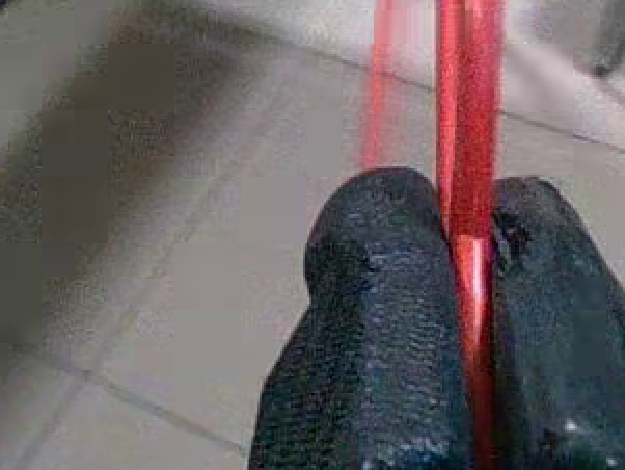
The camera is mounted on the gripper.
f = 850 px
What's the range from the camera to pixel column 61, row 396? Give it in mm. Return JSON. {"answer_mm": 1008}
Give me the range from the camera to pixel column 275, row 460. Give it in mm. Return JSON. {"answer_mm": 64}
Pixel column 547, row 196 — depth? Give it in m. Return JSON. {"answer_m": 0.082}
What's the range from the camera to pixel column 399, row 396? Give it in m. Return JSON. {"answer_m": 0.061}
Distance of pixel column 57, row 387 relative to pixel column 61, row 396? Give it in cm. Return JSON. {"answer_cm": 1.2}
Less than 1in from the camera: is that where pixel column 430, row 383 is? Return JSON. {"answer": false}
